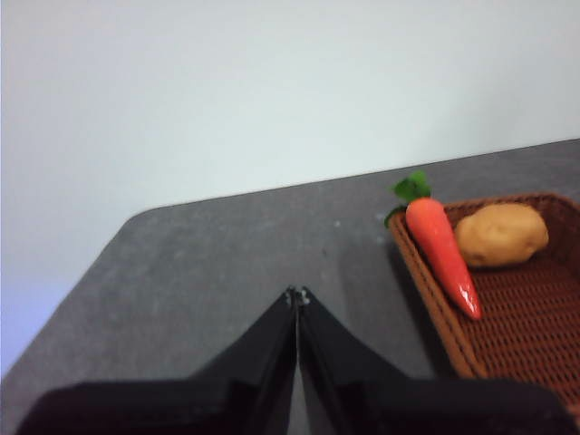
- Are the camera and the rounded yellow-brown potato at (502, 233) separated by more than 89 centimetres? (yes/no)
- no
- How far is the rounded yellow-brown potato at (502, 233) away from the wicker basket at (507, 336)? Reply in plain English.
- The wicker basket at (507, 336) lies at a distance from the rounded yellow-brown potato at (502, 233) of about 10.2 centimetres.
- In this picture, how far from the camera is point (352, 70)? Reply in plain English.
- From the look of it, point (352, 70) is 68.0 centimetres from the camera.
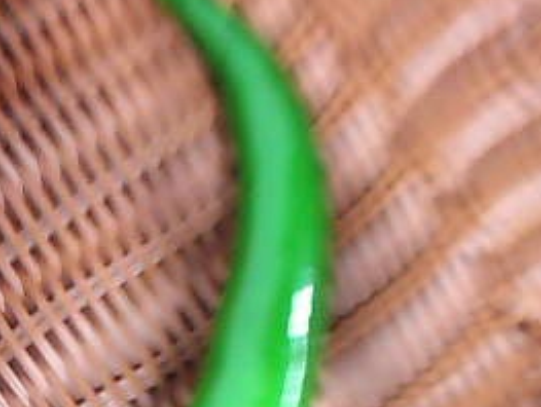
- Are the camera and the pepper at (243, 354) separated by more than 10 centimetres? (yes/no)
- yes
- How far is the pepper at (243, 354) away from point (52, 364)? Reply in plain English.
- Point (52, 364) lies at a distance from the pepper at (243, 354) of about 5.3 centimetres.
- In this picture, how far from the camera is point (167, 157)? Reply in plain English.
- From the look of it, point (167, 157) is 23.8 centimetres from the camera.
